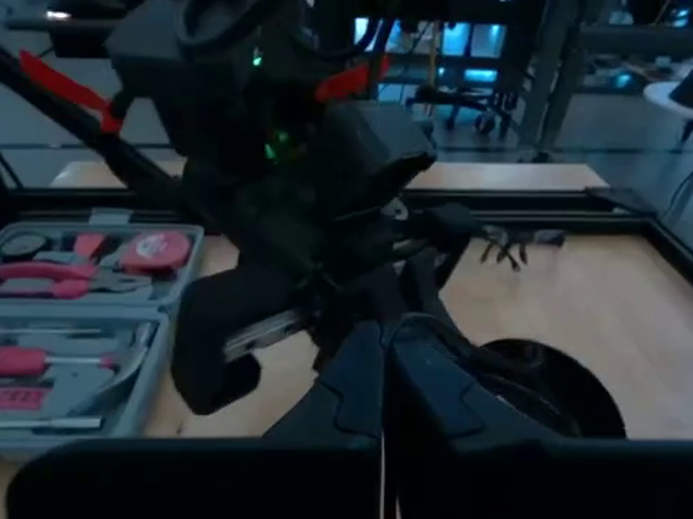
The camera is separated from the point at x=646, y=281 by 47.9 cm.
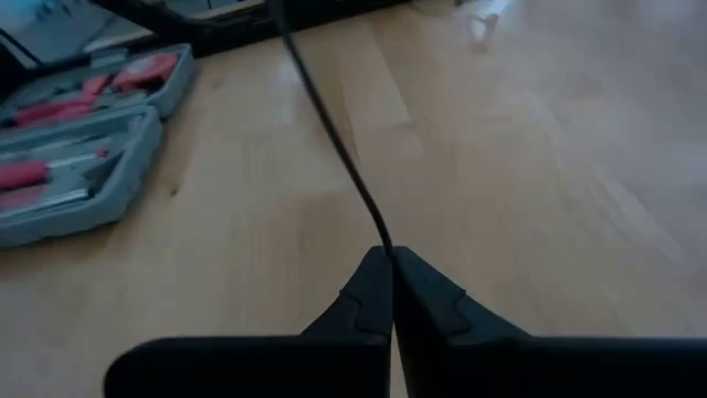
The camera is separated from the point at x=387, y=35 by 36.2 cm.
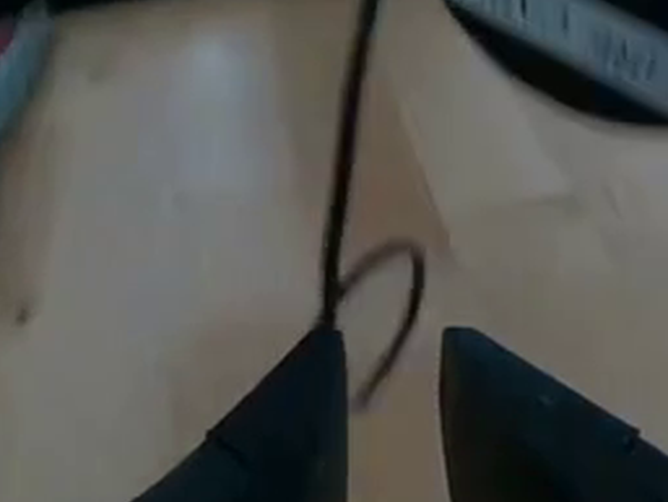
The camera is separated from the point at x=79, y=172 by 31.9 cm.
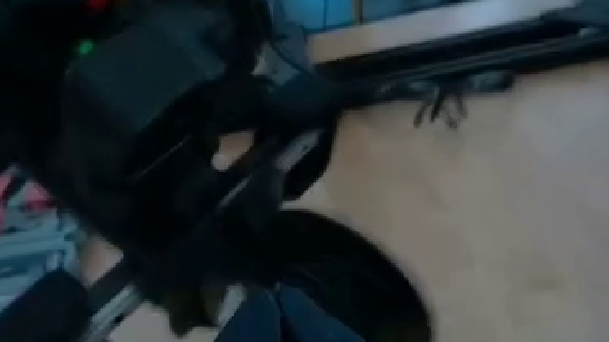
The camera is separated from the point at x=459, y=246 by 38.5 cm.
